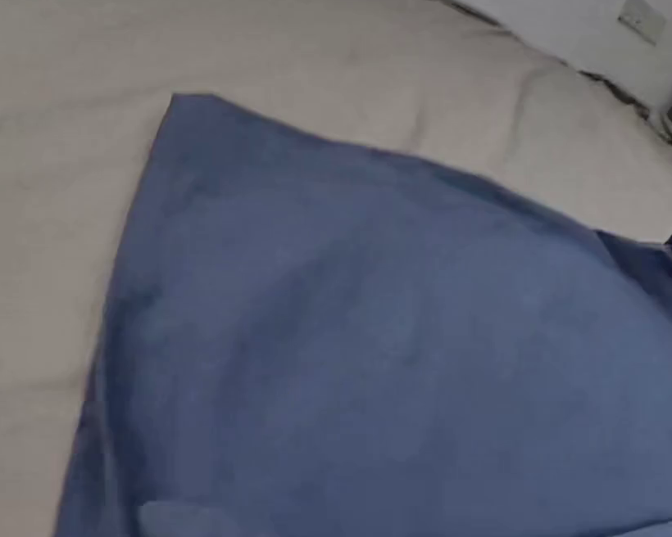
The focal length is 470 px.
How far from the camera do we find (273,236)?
234 mm

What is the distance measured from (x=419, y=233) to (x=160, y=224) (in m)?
0.152

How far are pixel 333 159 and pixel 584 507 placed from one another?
0.816 ft

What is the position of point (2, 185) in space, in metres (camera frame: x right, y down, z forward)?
(-0.169, -0.051, 0.199)

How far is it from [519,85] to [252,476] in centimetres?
71.1

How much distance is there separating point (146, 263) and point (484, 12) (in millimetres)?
1236

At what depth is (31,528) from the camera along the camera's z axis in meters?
0.107

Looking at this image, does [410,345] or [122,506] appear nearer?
[122,506]

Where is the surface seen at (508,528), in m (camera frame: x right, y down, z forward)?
(0.080, 0.104, 0.172)

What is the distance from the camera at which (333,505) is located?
0.152 meters

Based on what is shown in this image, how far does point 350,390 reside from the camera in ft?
0.619

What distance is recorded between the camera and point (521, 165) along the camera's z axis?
1.414ft

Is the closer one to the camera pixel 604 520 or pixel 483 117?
pixel 604 520

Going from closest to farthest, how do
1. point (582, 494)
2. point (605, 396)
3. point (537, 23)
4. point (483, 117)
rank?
point (582, 494) → point (605, 396) → point (483, 117) → point (537, 23)

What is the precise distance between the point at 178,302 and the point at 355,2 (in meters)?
0.688

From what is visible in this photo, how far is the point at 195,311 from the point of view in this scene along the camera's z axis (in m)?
0.184

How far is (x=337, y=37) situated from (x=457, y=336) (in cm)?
41.3

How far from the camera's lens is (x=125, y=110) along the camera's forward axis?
0.278 m

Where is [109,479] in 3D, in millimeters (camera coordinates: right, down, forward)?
(-71, 68, 126)

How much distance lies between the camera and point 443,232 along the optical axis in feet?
0.970

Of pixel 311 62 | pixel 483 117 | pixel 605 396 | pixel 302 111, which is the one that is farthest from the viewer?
pixel 483 117

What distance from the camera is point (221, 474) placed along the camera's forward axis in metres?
0.143

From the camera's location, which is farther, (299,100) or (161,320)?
(299,100)
